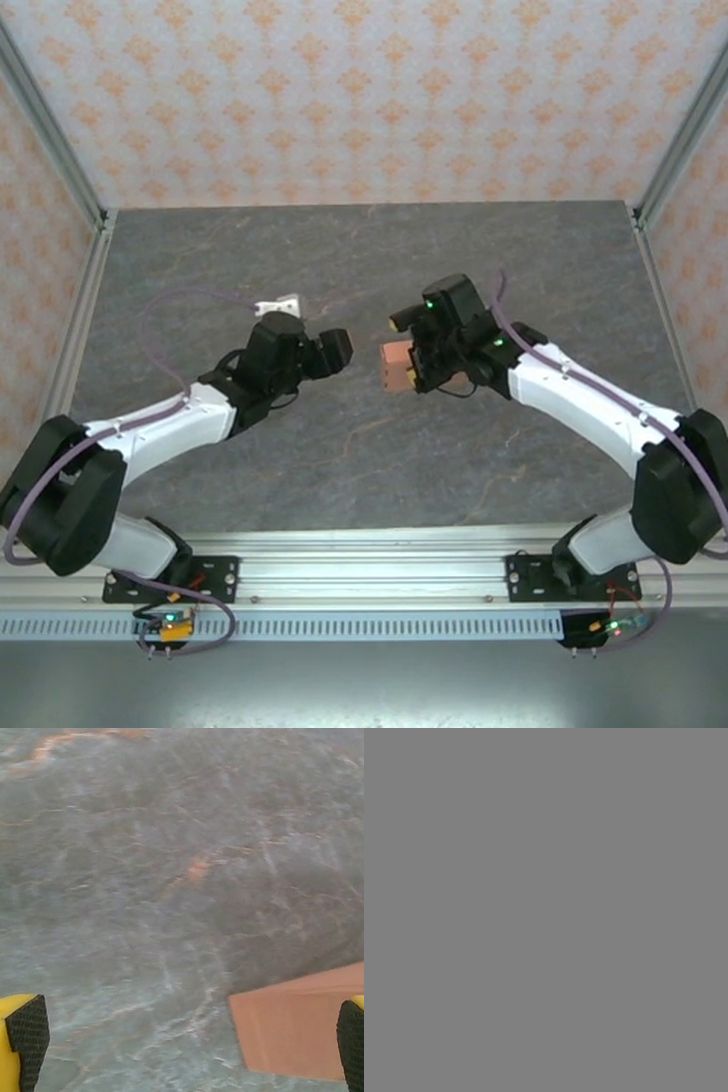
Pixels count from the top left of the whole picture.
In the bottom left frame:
**Question:** Determine the lateral and vertical displacement of the end effector required to align it with the box at <309, 1034> in the gripper frame. Reply in plain English.
**Answer:** That's 5.2 centimetres right and 7.9 centimetres down.

**Question:** Along the gripper's pointing direction, would the box at <309, 1034> lie beyond a 9 centimetres advance?
**Answer:** no

